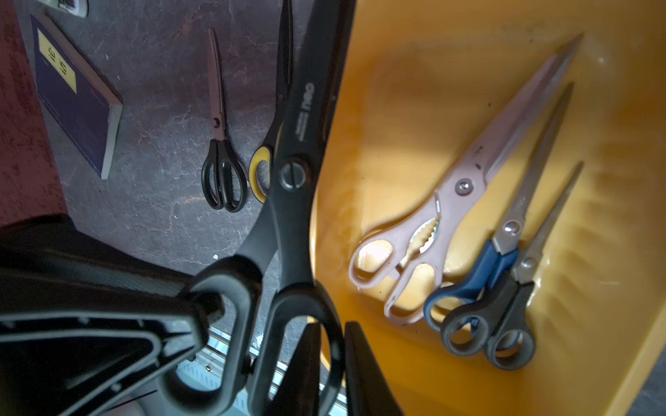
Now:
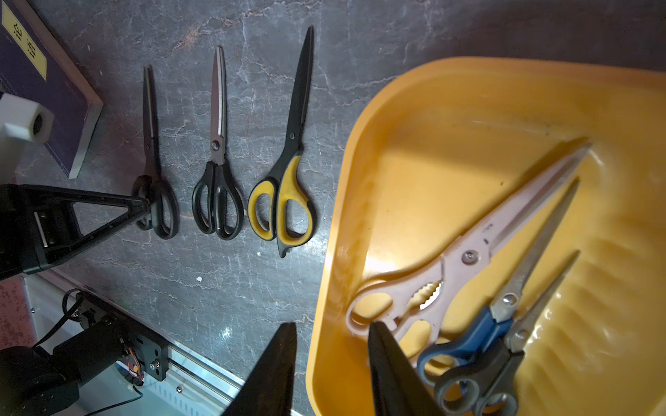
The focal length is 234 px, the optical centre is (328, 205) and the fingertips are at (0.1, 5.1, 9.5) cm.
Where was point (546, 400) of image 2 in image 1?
[565, 335]
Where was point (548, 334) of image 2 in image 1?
[559, 260]
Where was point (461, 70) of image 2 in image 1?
out of view
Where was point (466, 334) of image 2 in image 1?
[470, 273]
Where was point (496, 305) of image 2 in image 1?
[498, 236]
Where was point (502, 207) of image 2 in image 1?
[490, 126]
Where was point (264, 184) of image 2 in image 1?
[261, 151]
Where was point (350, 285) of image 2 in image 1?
[349, 239]
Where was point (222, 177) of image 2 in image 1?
[224, 152]
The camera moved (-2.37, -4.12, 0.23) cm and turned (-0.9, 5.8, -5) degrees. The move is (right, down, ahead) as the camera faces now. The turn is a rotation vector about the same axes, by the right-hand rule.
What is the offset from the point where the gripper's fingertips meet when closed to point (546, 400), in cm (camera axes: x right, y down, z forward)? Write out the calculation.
Same point in image 1: (565, 335)
Lens distortion: small
Corrected for the turn = (565, 335) rotated by (0.9, -5.8, 5) degrees = (509, 337)
Shift in y = 337 - 400 = -63 px
Pixels from centre = 337 - 205 = 132 px
Depth = (focal length * move down - pixels from centre * move ahead) / shift = (234 * (-4.12) - 132 * 0.23) / (-63) = (-964.08 - 30.36) / (-63) = -994.44 / (-63) = 15.8 cm
Right of the camera: about 14.7 cm
Down from the camera: about 12.4 cm
Offset = (right, down, depth) - fingertips = (14.7, 12.4, 15.8) - (0.1, 5.1, 9.5) = (14.6, 7.3, 6.3) cm
Would the fingertips close on that exact spot? no
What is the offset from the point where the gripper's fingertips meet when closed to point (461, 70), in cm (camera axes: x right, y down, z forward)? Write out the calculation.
Same point in image 1: out of view, so can't triangulate
Depth: about 10.1 cm
Right of the camera: about 5.7 cm
Down from the camera: about -5.4 cm
Offset = (right, down, depth) - fingertips = (5.7, -5.4, 10.1) - (0.1, 5.1, 9.5) = (5.6, -10.5, 0.6) cm
Would the fingertips close on that exact spot? no
